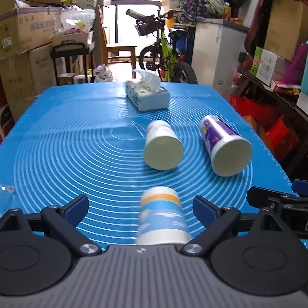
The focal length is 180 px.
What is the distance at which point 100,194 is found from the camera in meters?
0.254

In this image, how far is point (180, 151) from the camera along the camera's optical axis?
0.934 feet

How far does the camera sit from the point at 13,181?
0.246 metres

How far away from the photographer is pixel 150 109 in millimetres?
453

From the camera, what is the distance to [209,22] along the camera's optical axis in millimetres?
1234

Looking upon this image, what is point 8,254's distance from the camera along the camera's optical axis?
0.040 meters

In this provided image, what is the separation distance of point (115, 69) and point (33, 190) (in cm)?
217.2

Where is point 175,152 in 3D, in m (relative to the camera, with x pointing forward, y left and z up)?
(0.284, -0.035, 0.002)

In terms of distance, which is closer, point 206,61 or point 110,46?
point 206,61

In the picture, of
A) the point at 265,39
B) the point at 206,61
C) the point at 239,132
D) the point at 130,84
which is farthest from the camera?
the point at 206,61

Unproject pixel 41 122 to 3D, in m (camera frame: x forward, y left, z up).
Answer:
(0.388, 0.290, 0.082)

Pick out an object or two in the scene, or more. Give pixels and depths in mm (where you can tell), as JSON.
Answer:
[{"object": "white cup", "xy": [162, 149], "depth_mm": 278}, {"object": "purple cup", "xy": [224, 147], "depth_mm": 263}, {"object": "tissue box", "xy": [147, 95], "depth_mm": 426}, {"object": "blue-and-orange cup", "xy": [161, 218]}, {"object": "blue mat", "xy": [58, 147], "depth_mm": 326}]

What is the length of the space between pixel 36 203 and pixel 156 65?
1.196m

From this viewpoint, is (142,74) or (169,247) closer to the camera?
(169,247)

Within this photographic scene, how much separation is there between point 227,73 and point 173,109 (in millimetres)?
1148

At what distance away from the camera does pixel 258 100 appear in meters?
1.103

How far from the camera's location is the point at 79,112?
1.412 ft

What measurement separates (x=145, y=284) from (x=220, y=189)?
10.38 inches
